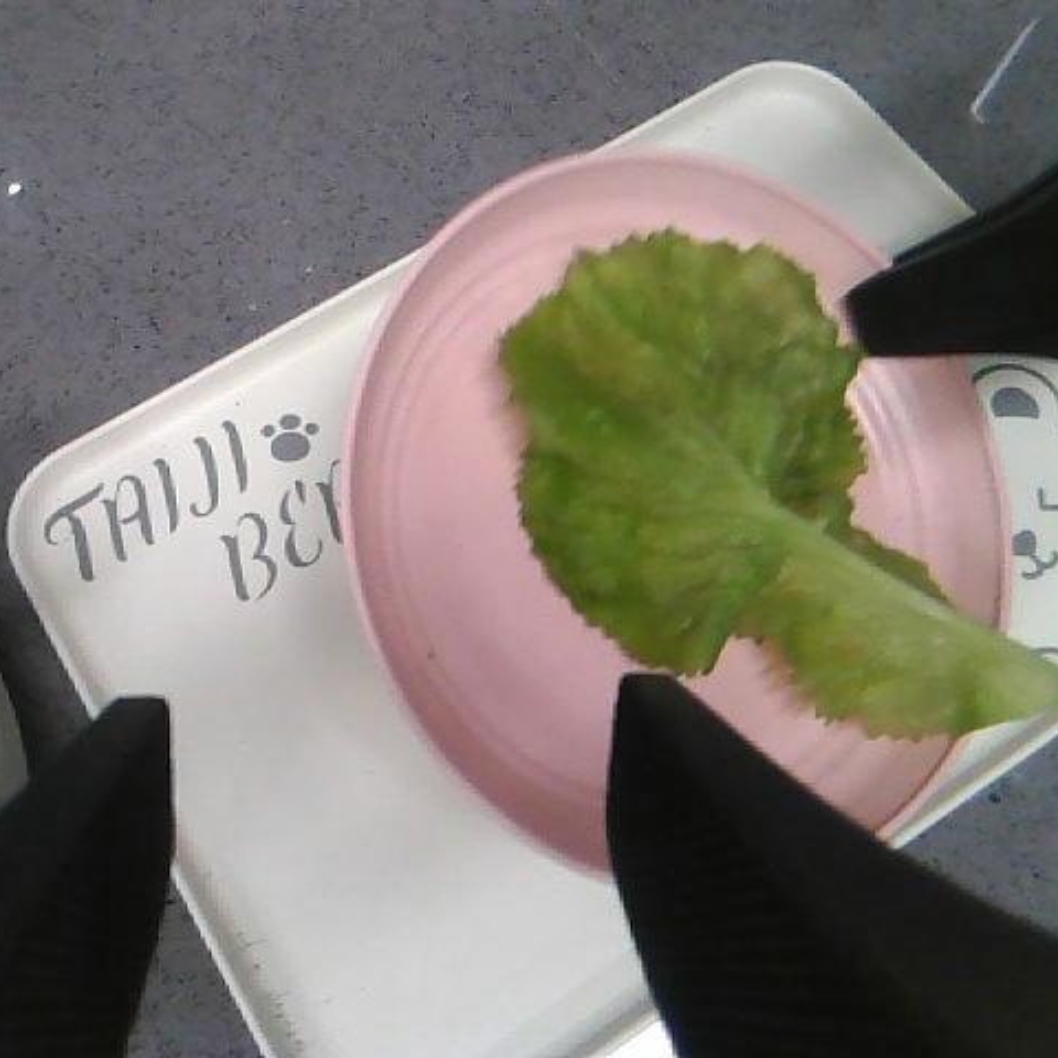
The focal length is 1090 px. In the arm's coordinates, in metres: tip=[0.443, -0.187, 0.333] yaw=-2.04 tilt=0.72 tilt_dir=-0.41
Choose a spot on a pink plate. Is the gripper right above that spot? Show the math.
Pink plate: at (501, 671)
Spot straight below the gripper: (401, 828)
Gap right in the image ≈ 0.028 m
Gap up in the image ≈ 0.039 m
Image right, in the arm's axes = (cos(yaw), sin(yaw)) = (cos(-2.04), sin(-2.04)) = (-0.452, -0.892)
Image up, in the arm's axes = (-sin(yaw), cos(yaw)) = (0.892, -0.452)
Move = gap right * image right + gap up * image up = 0.028 * (-0.452, -0.892) + 0.039 * (0.892, -0.452) = (0.022, -0.043) m
Target = tip + move = (0.443, -0.187) + (0.022, -0.043) = (0.465, -0.230) m
Distance to move = sqrt(0.022^2 + (-0.043)^2) = 0.048 m
Lined up (within 0.02 m)? 0.048 >= 0.02, so no
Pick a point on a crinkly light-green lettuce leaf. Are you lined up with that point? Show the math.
Crinkly light-green lettuce leaf: at (682, 373)
Spot straight below the gripper: (401, 828)
Gap right in the image ≈ 0.077 m
Gap up in the image ≈ 0.114 m
Image right, in the arm's axes = (cos(yaw), sin(yaw)) = (cos(-2.04), sin(-2.04)) = (-0.452, -0.892)
Image up, in the arm's axes = (-sin(yaw), cos(yaw)) = (0.892, -0.452)
Move = gap right * image right + gap up * image up = 0.077 * (-0.452, -0.892) + 0.114 * (0.892, -0.452) = (0.067, -0.120) m
Target = tip + move = (0.443, -0.187) + (0.067, -0.120) = (0.510, -0.307) m
Distance to move = sqrt(0.067^2 + (-0.120)^2) = 0.137 m
Lined up (within 0.02 m)? 0.137 >= 0.02, so no
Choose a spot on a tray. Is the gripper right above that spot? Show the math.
Tray: at (378, 915)
Spot straight below the gripper: (401, 828)
Gap right in the image ≈ -0.008 m
Gap up in the image ≈ -0.026 m
Image right, in the arm's axes = (cos(yaw), sin(yaw)) = (cos(-2.04), sin(-2.04)) = (-0.452, -0.892)
Image up, in the arm's axes = (-sin(yaw), cos(yaw)) = (0.892, -0.452)
Move = gap right * image right + gap up * image up = -0.008 * (-0.452, -0.892) + (-0.026) * (0.892, -0.452) = (-0.020, 0.019) m
Target = tip + move = (0.443, -0.187) + (-0.020, 0.019) = (0.423, -0.168) m
Distance to move = sqrt((-0.020)^2 + 0.019^2) = 0.028 m
Lined up (within 0.02 m)? 0.028 >= 0.02, so no
